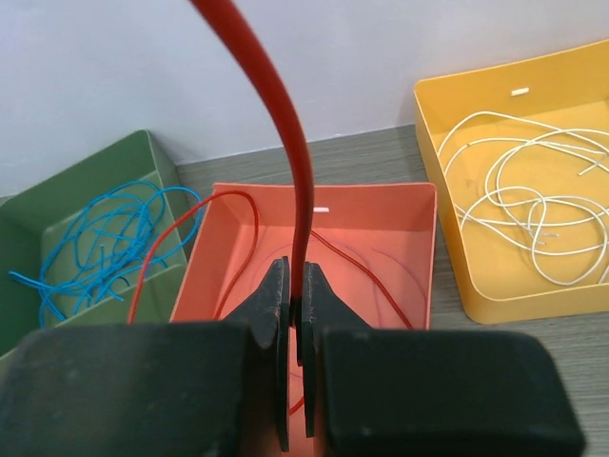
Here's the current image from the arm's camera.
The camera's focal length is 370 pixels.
What's the depth to pixel <353, 16> in cm? Close to 28.7 centimetres.
From this vantage point, how far off is pixel <243, 77> in cm? Looks like 33.7 centimetres.
Distance of pixel <166, 226> from the lens in cm? It's 39.3 centimetres away.
What's the distance from my viewpoint to pixel <133, 224> in cm? Looks like 40.6 centimetres.
From where this photo was taken, how far away is pixel <490, 308> in cm? It's 23.7 centimetres away.
Give the range difference of pixel <331, 226> relative to pixel <391, 202>. I need it in cm. I'd say 5.0 centimetres.
Distance, pixel <391, 202> to pixel <243, 77> in cm? About 17.7 centimetres apart.
